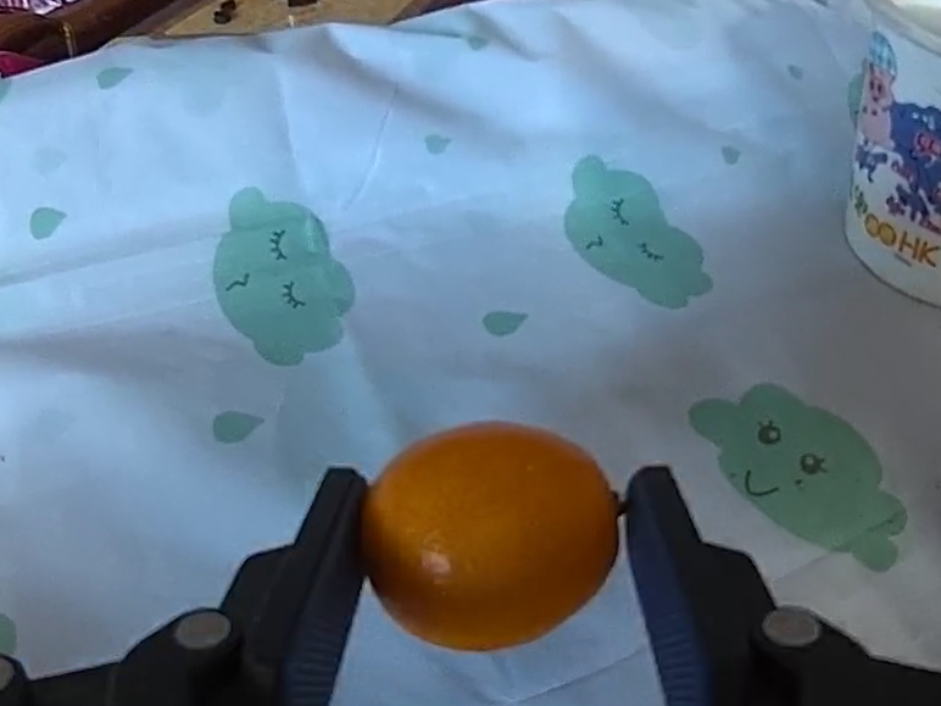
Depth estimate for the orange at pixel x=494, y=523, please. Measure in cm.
Roughly 10.0cm.
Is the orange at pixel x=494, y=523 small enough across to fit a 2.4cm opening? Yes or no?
No.
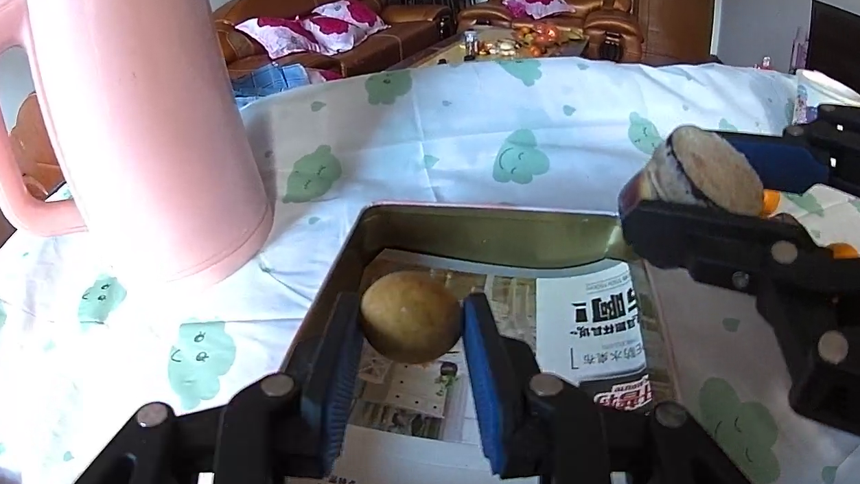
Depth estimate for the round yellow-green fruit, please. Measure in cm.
Roughly 10.5cm.
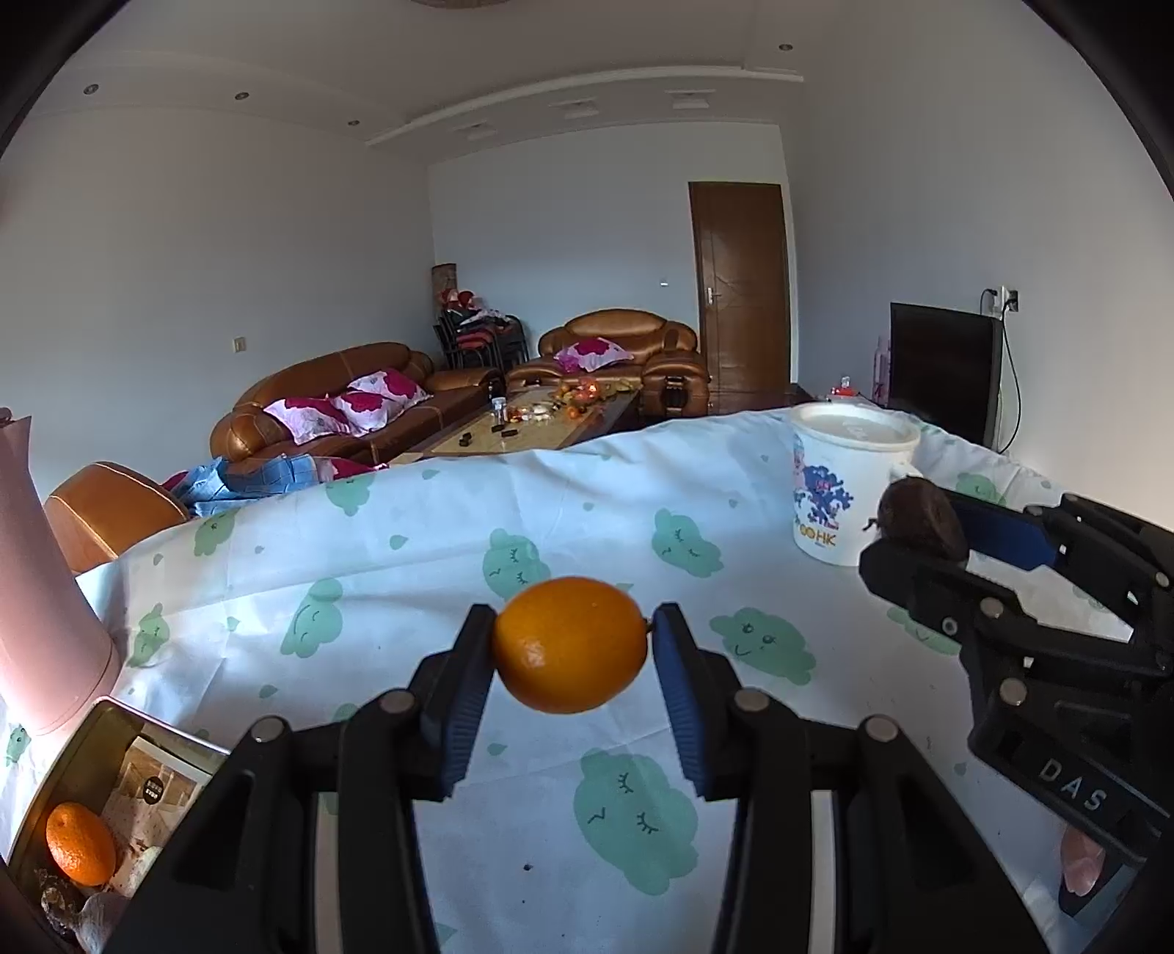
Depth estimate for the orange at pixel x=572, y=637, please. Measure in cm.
Roughly 10.0cm.
